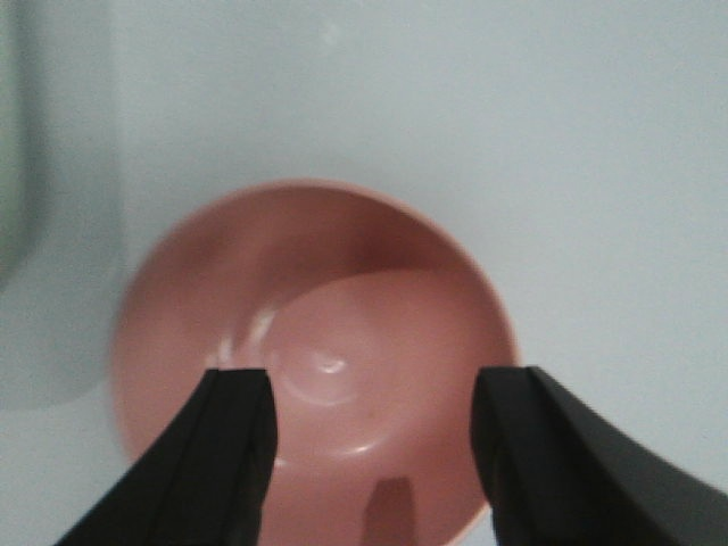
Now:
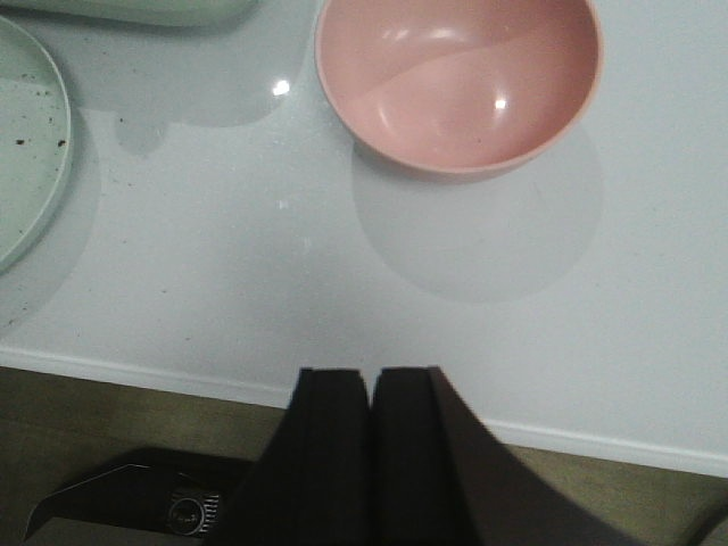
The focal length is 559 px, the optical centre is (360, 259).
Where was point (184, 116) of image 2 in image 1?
out of view
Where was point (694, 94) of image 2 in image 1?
[651, 284]
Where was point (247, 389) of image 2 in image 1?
out of view
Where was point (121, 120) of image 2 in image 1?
out of view
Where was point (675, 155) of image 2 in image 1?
[625, 377]
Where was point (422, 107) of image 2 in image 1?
[293, 370]
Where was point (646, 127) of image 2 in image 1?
[588, 342]
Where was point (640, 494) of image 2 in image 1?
hidden
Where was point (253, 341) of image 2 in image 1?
out of view
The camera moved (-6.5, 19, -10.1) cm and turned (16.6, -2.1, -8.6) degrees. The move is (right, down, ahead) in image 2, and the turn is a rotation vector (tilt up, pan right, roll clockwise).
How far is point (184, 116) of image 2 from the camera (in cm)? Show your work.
In image 1: out of view, so can't triangulate
Depth: about 32.7 cm
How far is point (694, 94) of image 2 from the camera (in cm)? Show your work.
In image 1: (651, 284)
Lens distortion: small
With the camera's turn undone = (651, 284) rotated by (-16.6, 2.1, 8.6) degrees = (679, 506)
Shift in y = 506 - 94 = 412 px
Pixels from centre = 506 - 259 = 247 px
Depth = (focal length * move down - pixels from centre * move ahead) / shift = (559 * 19 - 247 * (-10.1)) / 412 = (10621 - (-2494.7)) / 412 = 13115.7 / 412 = 31.8 cm
